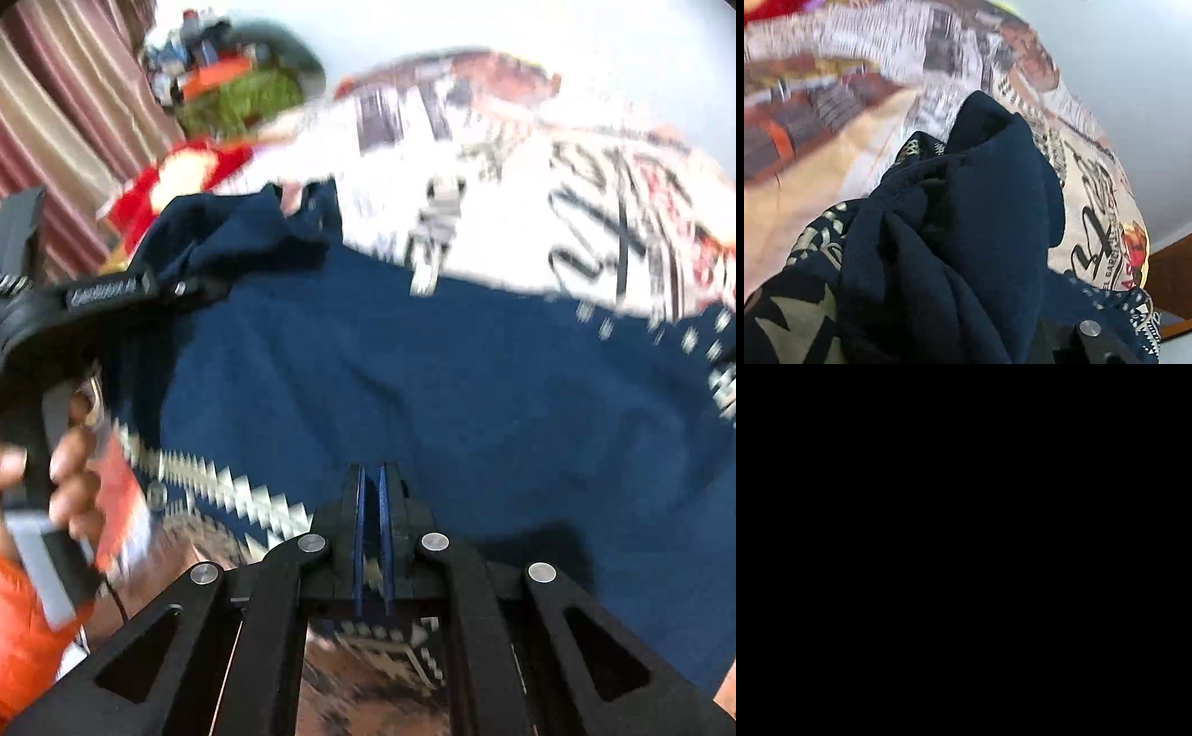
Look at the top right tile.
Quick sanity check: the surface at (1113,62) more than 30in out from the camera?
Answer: Yep.
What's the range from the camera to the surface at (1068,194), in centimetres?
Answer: 33cm.
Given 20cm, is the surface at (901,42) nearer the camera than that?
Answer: Nope.
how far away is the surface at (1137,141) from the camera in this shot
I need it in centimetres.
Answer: 148cm.
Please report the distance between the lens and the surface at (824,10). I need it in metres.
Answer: 0.30m.
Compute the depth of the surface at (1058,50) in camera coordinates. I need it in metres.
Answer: 1.27m.
